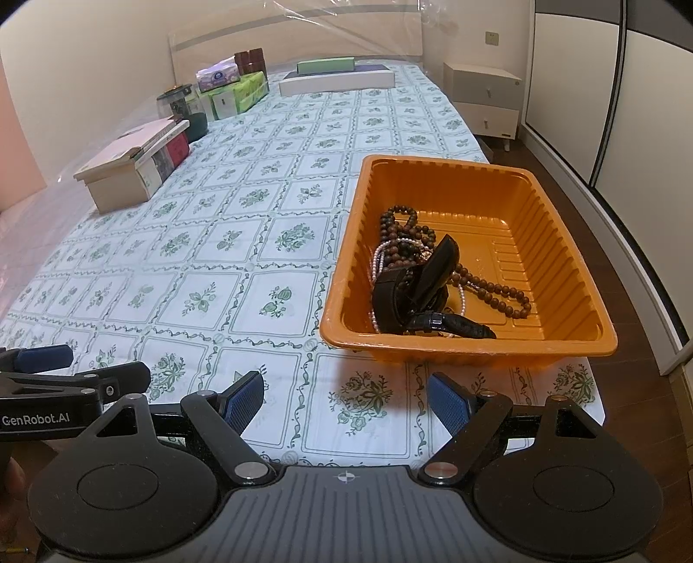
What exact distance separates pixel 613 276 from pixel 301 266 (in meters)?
1.25

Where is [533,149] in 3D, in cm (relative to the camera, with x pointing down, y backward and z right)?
(-91.2, -156.7, 114.1)

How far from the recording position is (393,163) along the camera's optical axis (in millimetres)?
361

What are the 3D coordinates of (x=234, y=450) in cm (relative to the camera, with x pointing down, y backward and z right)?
(3.3, -6.2, -2.4)

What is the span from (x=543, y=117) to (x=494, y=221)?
1721mm

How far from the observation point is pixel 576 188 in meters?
1.19

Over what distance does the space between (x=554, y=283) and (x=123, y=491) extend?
31.7 cm

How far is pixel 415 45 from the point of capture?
55.63 inches

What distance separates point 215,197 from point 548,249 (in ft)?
1.54

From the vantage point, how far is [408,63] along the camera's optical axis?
138.7 cm

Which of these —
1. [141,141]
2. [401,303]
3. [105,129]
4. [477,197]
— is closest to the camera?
[401,303]

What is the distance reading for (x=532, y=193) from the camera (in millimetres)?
310

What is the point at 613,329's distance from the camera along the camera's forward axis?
0.17 metres

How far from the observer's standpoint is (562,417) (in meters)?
0.07

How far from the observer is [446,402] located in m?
0.11

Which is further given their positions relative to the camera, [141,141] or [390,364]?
[141,141]

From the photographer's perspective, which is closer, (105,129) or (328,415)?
(328,415)

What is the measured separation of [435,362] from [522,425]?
17.0cm

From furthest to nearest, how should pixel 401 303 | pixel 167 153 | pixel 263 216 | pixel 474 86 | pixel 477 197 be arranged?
1. pixel 474 86
2. pixel 167 153
3. pixel 263 216
4. pixel 477 197
5. pixel 401 303

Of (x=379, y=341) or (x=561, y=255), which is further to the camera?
(x=561, y=255)

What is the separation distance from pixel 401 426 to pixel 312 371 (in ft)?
0.27

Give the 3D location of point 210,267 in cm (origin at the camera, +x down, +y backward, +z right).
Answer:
(-3.7, -35.3, -15.7)

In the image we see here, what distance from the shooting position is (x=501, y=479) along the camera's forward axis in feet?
0.16
